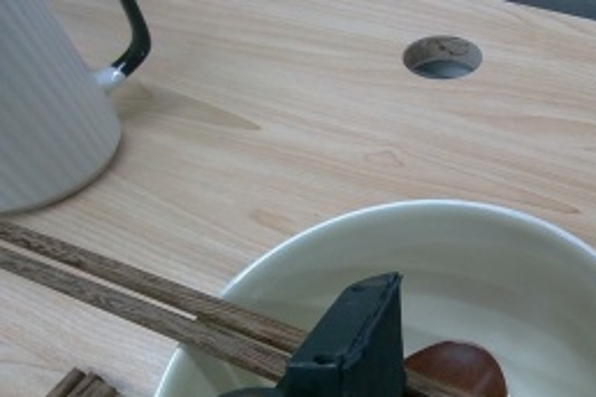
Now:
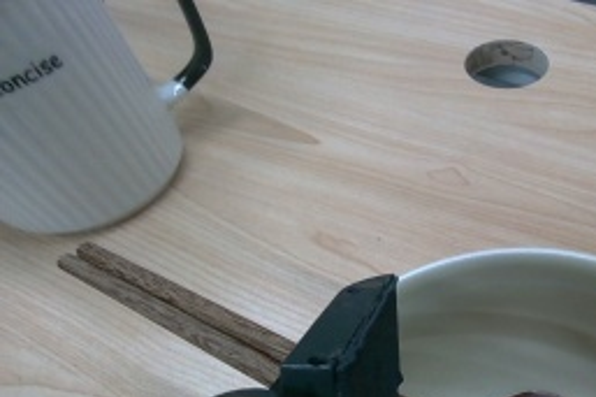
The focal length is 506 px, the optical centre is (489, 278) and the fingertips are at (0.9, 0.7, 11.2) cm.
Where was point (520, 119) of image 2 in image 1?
[454, 107]
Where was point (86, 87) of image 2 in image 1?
[27, 75]
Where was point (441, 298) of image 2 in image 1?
[364, 258]
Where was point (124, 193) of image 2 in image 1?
[60, 176]
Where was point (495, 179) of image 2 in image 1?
[428, 161]
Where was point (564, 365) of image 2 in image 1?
[479, 314]
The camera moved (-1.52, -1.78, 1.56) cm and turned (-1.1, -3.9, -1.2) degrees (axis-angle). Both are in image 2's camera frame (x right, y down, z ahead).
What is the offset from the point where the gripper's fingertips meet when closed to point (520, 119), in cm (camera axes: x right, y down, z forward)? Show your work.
Same point in image 1: (454, 107)
Lens distortion: small
Corrected for the turn = (454, 107) rotated by (1.1, 3.9, 1.2) degrees = (492, 96)
Disparity in x = 492 - 520 = -28 px
Pixels from centre = 492 - 489 = 3 px
Depth = (focal length * move right - pixels from centre * move ahead) / disparity = (506 * (-1.52) - 3 * 1.56) / (-28) = (-769.12 - 4.68) / (-28) = -773.8 / (-28) = 27.6 cm
Right of the camera = (x - centre x) * depth / focal length = (520 - 489) * 27.6 / 506 = 1.7 cm
Down from the camera = (y - centre y) * depth / focal length = (119 - 278) * 27.6 / 506 = -8.7 cm
Offset = (right, down, depth) - fingertips = (1.7, -8.7, 27.6) - (0.9, 0.7, 11.2) = (0.8, -9.4, 16.4) cm
If I closed now, would that point be between the fingertips? no
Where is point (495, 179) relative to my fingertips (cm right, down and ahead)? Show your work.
Same point in image 1: (428, 161)
Lens distortion: small
Corrected for the turn = (428, 161) rotated by (1.1, 3.9, 1.2) degrees = (465, 151)
Disparity in x = 465 - 495 = -30 px
Pixels from centre = 465 - 489 = -24 px
Depth = (focal length * move right - pixels from centre * move ahead) / disparity = (506 * (-1.52) - (-24) * 1.56) / (-30) = (-769.12 - (-37.44)) / (-30) = -731.68 / (-30) = 24.4 cm
Right of the camera = (x - centre x) * depth / focal length = (495 - 489) * 24.4 / 506 = 0.3 cm
Down from the camera = (y - centre y) * depth / focal length = (179 - 278) * 24.4 / 506 = -4.8 cm
Offset = (right, down, depth) - fingertips = (0.3, -4.8, 24.4) - (0.9, 0.7, 11.2) = (-0.6, -5.5, 13.2) cm
If I closed now, would that point be between the fingertips? no
